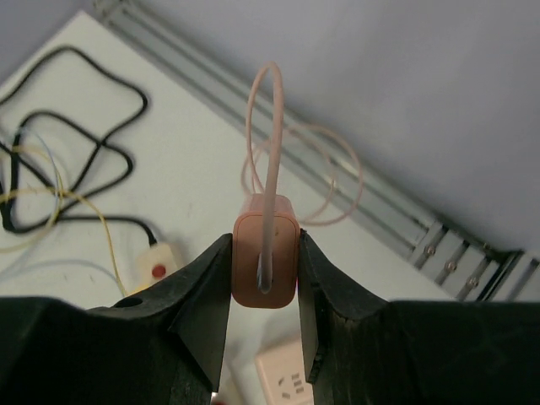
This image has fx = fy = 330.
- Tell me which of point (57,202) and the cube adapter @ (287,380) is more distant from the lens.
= point (57,202)
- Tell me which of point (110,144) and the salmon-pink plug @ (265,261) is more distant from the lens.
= point (110,144)
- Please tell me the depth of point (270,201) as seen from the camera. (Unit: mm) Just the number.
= 147
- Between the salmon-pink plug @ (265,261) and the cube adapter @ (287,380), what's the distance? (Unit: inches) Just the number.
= 9.5
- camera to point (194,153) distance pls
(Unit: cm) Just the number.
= 44.6
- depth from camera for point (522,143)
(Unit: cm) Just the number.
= 24.6
